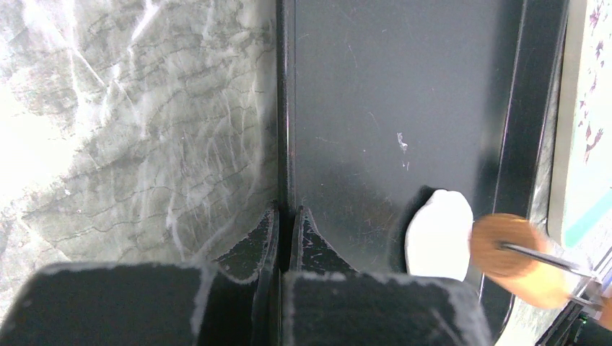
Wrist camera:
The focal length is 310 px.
Is the black tray at (x=426, y=70) neither right of the centre nor in the exact middle of the photo? no
Which way does the black tray at (x=426, y=70) travel if it's shoved outward, away from the photo's middle, right or left? right
To keep a napkin apart from the brown wooden roller at (x=532, y=279), which side of the photo, left or right, should it be placed on? left
